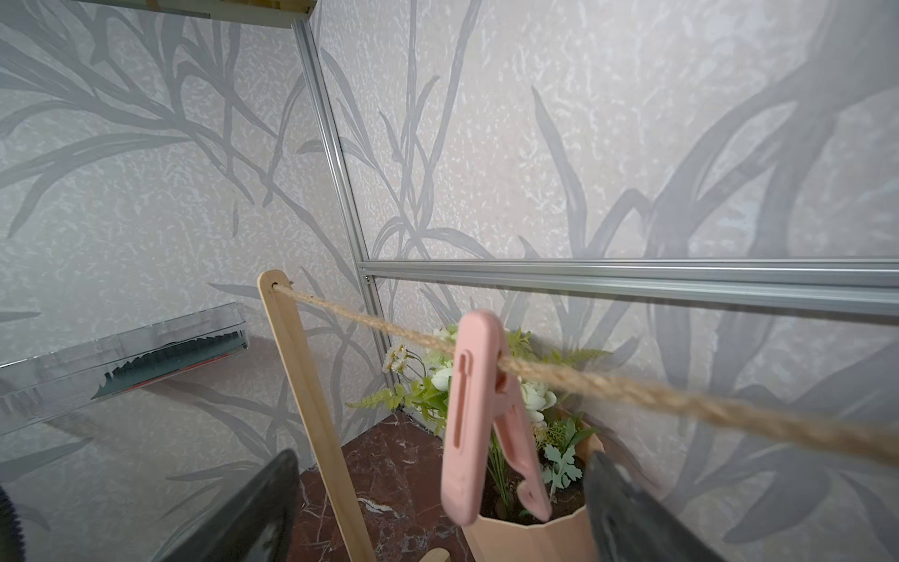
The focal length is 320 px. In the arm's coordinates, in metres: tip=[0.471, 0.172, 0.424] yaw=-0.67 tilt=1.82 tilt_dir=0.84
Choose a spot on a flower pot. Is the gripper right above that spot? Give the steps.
Flower pot: at (557, 541)
Going straight down, the gripper lands at: (443, 472)
Offset right in the picture ≈ 0.068 m
Offset up in the picture ≈ 0.179 m, ignoring height (the point only appears below the landing spot because of the viewpoint)
Picture right, in the arm's axes = (cos(yaw), sin(yaw)) = (cos(-0.67), sin(-0.67)) = (0.784, -0.621)
Picture up, in the arm's axes = (-sin(yaw), cos(yaw)) = (0.621, 0.784)
Move = offset right × picture right + offset up × picture up = 0.068 × (0.784, -0.621) + 0.179 × (0.621, 0.784) = (0.164, 0.098) m
Target = tip + move = (0.471, 0.172) + (0.164, 0.098) = (0.635, 0.270) m
Length of the move = √(0.164² + 0.098²) = 0.191 m
Lined up (within 0.02 m)? 0.191 ≥ 0.02, so no
